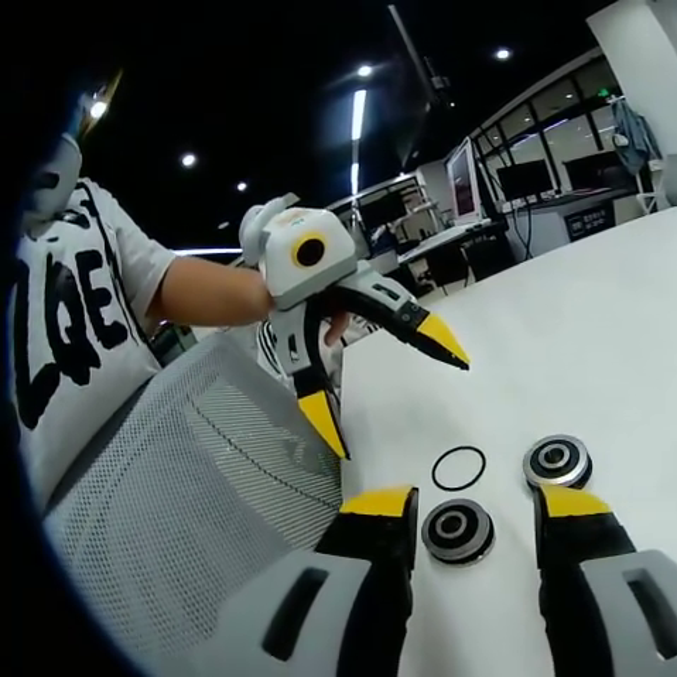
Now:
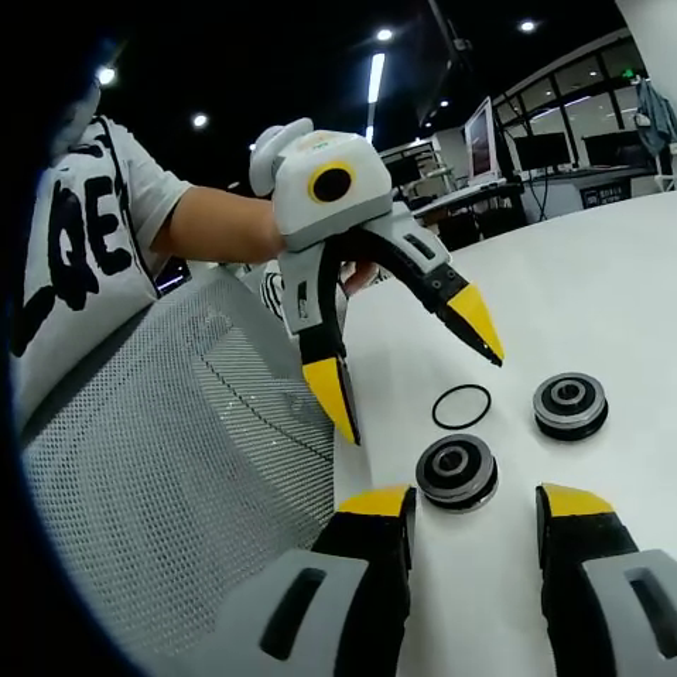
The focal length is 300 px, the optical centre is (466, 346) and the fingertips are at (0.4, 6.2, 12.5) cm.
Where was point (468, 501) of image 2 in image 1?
[469, 557]
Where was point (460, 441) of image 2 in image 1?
[458, 506]
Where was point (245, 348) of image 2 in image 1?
[247, 409]
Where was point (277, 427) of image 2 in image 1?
[285, 482]
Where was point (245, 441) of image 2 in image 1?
[257, 499]
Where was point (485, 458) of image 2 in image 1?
[481, 518]
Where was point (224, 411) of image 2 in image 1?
[234, 473]
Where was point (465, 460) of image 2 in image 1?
[464, 523]
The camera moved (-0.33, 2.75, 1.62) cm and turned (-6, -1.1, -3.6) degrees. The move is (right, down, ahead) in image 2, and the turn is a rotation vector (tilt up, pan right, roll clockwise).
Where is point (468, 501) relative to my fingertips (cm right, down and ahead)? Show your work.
Same point in image 1: (469, 557)
Lens distortion: too large to triangulate
Depth by eye ≈ 13.2 cm
Right of the camera ≈ 0.1 cm
Down from the camera ≈ 7.5 cm
Offset = (right, down, depth) - fingertips = (0.1, 7.5, 13.2) - (0.4, 6.2, 12.5) = (-0.3, 1.3, 0.7) cm
If I closed now, would that point be between the fingertips? maybe
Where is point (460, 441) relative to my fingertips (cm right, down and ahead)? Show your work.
Same point in image 1: (458, 506)
Lens distortion: too large to triangulate
Depth by eye ≈ 15.9 cm
Right of the camera ≈ -0.3 cm
Down from the camera ≈ 5.2 cm
Offset = (right, down, depth) - fingertips = (-0.3, 5.2, 15.9) - (0.4, 6.2, 12.5) = (-0.7, -1.0, 3.4) cm
If I closed now, would that point be between the fingertips? no
